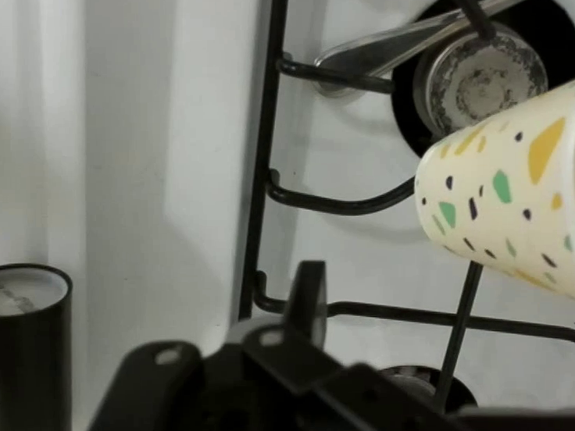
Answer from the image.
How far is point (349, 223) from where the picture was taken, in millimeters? 323 millimeters.
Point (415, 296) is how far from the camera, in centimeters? 34 centimeters.
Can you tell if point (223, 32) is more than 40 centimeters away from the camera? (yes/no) No.
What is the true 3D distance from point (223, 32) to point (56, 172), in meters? 0.09 meters.
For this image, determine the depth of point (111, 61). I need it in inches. 10 inches.
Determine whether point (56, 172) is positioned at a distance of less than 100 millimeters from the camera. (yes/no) No.
